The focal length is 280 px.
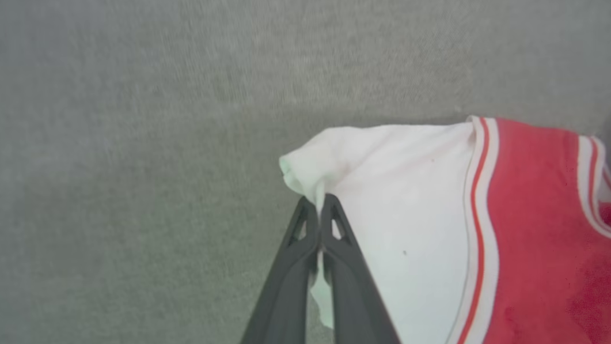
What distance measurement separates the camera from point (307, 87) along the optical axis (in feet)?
0.515

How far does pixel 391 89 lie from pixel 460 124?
0.045 meters

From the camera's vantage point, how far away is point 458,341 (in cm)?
14.2

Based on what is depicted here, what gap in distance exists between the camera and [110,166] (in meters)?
0.151

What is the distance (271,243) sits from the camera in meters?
0.153

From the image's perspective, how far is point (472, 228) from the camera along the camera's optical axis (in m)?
0.148

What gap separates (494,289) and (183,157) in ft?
0.588

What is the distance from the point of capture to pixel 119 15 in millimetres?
157

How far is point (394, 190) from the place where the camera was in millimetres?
145

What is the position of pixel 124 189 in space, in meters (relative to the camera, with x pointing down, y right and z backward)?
(0.009, -0.093, -0.151)

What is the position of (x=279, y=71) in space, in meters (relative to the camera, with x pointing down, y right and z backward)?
(-0.056, -0.014, -0.157)

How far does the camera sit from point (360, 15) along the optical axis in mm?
163

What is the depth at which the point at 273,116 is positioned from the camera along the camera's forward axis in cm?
15.5

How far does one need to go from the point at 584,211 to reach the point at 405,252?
116mm

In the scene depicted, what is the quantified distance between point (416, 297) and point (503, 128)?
105 mm

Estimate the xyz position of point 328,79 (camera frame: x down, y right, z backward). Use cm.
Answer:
(-5.3, 1.3, -15.8)

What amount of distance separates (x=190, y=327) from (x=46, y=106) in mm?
138

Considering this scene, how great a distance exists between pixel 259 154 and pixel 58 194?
0.104m
